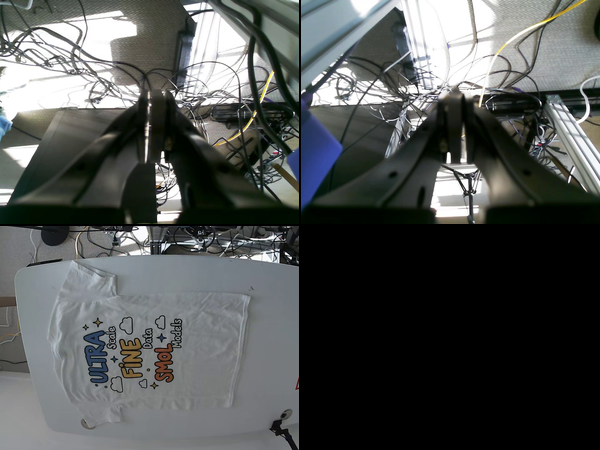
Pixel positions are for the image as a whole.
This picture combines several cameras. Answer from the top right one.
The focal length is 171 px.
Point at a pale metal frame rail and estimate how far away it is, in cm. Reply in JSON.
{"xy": [569, 130], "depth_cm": 61.3}
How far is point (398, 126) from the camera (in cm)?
77.7
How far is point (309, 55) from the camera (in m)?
0.133
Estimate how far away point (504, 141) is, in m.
0.074
